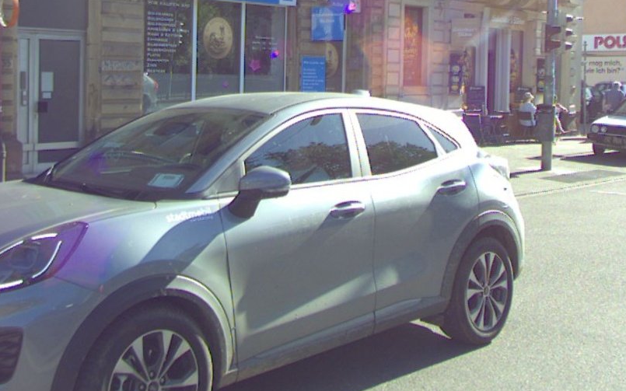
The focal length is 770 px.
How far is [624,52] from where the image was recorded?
5115 centimetres

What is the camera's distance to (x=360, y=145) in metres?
4.45

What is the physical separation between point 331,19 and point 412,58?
3.83 m

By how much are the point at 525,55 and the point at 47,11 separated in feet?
50.6

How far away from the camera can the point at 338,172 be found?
414cm

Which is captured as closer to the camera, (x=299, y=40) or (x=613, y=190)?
(x=613, y=190)

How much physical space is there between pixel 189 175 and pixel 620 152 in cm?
1740

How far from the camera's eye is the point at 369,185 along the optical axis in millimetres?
4345

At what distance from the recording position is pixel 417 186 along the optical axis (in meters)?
4.59

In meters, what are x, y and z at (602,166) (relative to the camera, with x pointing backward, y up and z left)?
(-16.60, 0.63, -5.67)

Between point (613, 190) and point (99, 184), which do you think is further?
point (613, 190)

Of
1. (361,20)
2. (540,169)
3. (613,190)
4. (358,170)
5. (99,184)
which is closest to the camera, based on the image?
(99,184)

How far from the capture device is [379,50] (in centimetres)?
1759

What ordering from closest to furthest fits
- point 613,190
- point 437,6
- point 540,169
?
1. point 613,190
2. point 540,169
3. point 437,6

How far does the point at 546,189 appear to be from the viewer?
523 inches

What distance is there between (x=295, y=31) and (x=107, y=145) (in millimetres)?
11386

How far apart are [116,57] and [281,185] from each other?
27.9ft

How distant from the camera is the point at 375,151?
4406mm

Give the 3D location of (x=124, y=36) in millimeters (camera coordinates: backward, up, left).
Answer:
(-12361, 2533, 3109)

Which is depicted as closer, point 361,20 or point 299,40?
point 299,40

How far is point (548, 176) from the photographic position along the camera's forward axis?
1465cm

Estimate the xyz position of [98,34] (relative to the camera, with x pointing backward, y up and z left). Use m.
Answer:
(-12.04, 2.49, 3.48)

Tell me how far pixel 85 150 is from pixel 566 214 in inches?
297
